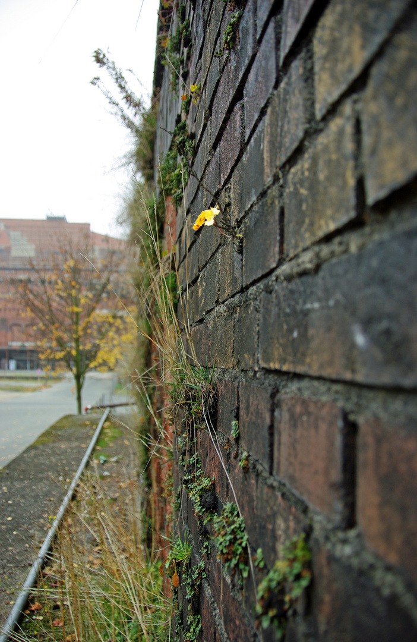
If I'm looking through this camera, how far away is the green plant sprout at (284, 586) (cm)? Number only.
29.1
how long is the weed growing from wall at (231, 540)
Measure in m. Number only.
0.068
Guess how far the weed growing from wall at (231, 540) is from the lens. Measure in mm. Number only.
402
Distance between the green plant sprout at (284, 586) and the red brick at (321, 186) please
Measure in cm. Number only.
25.9
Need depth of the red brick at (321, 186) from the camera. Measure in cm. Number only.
27.0
